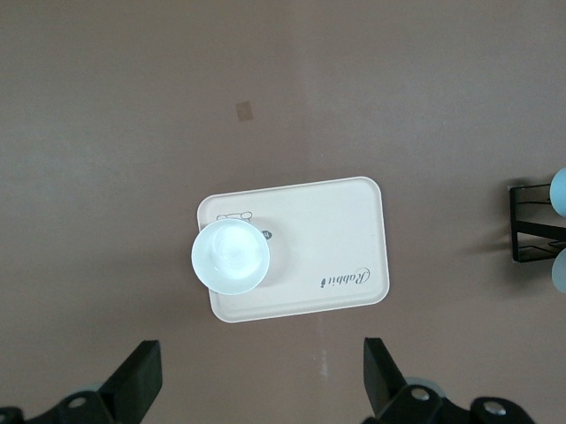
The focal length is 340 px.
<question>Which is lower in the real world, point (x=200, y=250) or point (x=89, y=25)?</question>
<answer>It's point (x=89, y=25).</answer>
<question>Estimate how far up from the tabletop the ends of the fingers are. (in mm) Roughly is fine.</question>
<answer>The drop is 414 millimeters.</answer>
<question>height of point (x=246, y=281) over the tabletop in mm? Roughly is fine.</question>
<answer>Its height is 34 millimeters.</answer>
